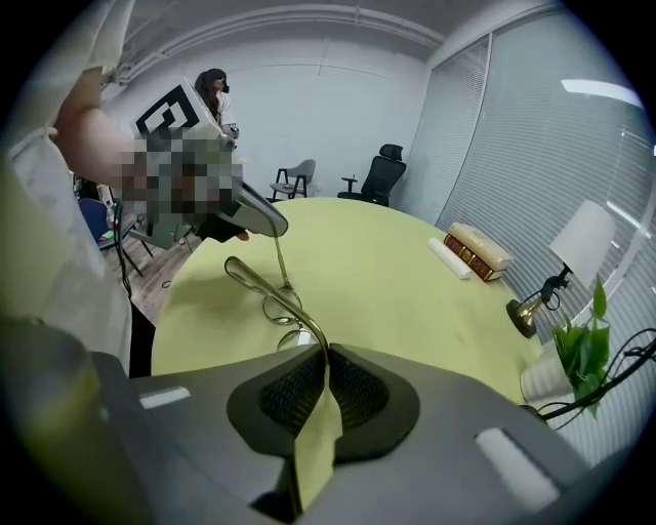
Checking: how far is the surface at (388,348) from my camera right now? Tell me briefly. -> The surface at (388,348) sits about 184 mm away.
Which one is closer up, the surface at (407,225) or the surface at (309,124)? Tell me briefly. -> The surface at (407,225) is in front.
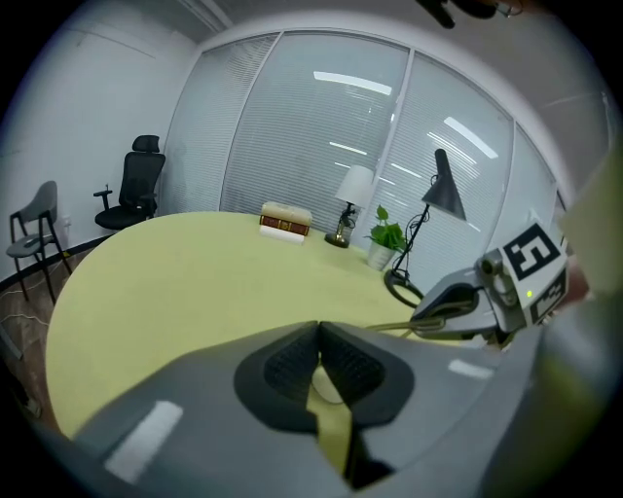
Checking: how far is the surface at (381,309) from my camera right now? Tell me briefly. -> The surface at (381,309) sits about 305 mm away.
Which one is closer up, the surface at (201,160) or the surface at (245,228)? Tell me briefly. -> The surface at (245,228) is in front.
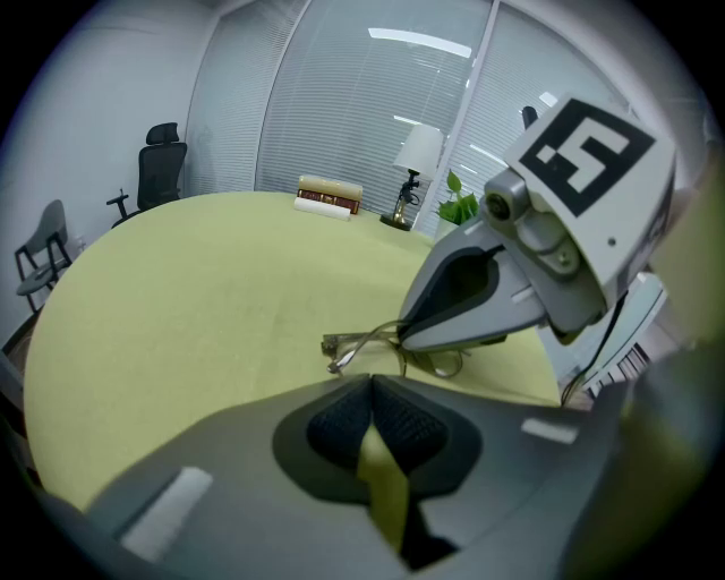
Checking: how far is the surface at (403,332) from my camera right now? Tell me briefly. -> The surface at (403,332) sits about 141 mm away.
Which one is closer up, the surface at (428,367) or the surface at (304,179)? Tell me briefly. -> The surface at (428,367) is in front.
